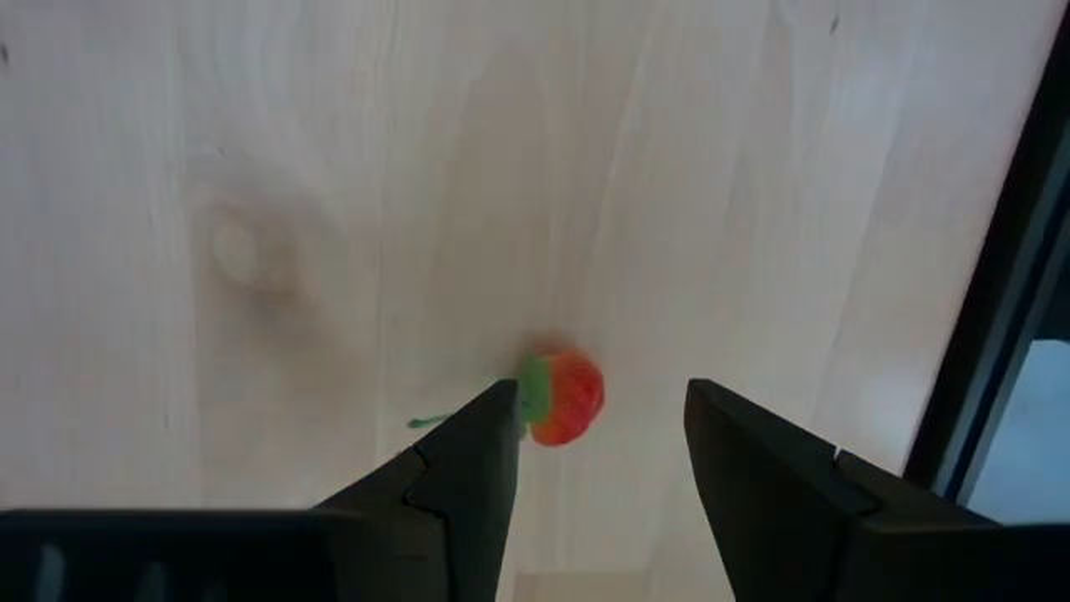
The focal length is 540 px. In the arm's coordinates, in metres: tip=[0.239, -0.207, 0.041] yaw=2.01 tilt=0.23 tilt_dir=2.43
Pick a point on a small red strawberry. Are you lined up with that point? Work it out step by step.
Small red strawberry: pixel (562, 397)
Where the gripper would land: (545, 340)
Error right in the image: about 0.001 m
Error up in the image: about -0.012 m
Image right, in the arm's axes = (cos(yaw), sin(yaw)) = (cos(2.01), sin(2.01)) = (-0.425, 0.905)
Image up, in the arm's axes = (-sin(yaw), cos(yaw)) = (-0.905, -0.425)
Move = error right * image right + error up * image up = 0.001 * (-0.425, 0.905) + (-0.012) * (-0.905, -0.425) = (0.010, 0.006) m
New position = tip + move = (0.239, -0.207) + (0.010, 0.006) = (0.249, -0.201) m
Length of the move = sqrt(0.010^2 + 0.006^2) = 0.012 m
Lined up (within 0.02 m)? 0.012 < 0.02, so yes
